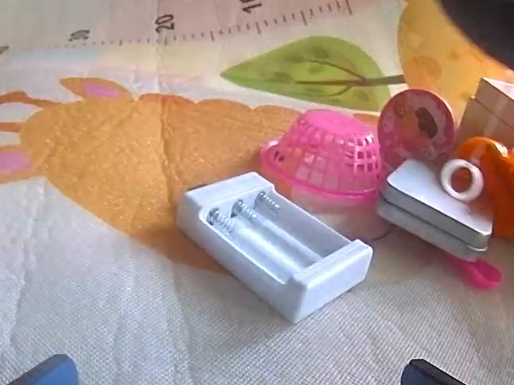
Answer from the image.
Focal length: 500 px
| the pink basket est. width | 6.3 cm. |
| camera-to-pink basket distance | 26.5 cm. |
| true length of the white battery holder | 7.9 cm. |
